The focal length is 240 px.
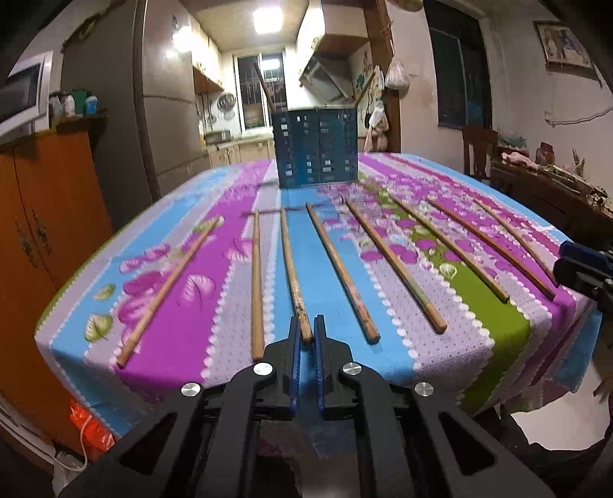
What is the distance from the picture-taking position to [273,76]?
2.815m

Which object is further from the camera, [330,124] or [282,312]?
[330,124]

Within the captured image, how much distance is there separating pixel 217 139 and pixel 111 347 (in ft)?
10.281

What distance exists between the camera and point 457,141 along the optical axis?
1.475 meters

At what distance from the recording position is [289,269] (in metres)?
0.189

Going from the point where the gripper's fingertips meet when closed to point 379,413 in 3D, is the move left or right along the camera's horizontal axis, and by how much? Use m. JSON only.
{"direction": "right", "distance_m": 0.021}

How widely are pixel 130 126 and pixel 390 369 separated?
1.099 m

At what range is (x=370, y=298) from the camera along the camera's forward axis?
0.157m

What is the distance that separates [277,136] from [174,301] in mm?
318

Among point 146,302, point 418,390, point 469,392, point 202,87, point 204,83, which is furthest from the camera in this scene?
point 202,87

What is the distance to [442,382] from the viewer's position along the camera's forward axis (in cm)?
10.8

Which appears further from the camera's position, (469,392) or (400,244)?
(400,244)

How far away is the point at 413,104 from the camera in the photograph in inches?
50.54

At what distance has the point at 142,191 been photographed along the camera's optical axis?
78.9cm

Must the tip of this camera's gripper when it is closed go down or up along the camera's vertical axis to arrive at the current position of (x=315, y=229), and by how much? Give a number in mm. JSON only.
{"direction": "up", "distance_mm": 69}

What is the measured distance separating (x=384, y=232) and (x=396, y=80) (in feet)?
5.162

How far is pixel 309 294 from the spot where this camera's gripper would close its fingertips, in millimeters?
38

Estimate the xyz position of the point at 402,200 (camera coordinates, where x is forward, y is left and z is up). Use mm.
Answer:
(320, -144, 90)

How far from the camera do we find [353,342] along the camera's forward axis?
128 millimetres

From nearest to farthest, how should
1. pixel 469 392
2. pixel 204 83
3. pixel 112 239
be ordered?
pixel 469 392
pixel 112 239
pixel 204 83

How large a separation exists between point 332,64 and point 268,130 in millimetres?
1624

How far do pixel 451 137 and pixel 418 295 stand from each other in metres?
1.996

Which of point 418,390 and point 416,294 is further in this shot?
point 416,294

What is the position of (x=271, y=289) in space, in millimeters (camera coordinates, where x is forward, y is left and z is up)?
(175, 25, -22)

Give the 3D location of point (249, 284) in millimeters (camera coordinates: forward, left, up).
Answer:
(183, 45, -19)

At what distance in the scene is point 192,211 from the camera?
36.3 centimetres

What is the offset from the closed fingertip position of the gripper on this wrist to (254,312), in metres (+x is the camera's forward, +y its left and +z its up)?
(0.019, 0.033, 0.001)
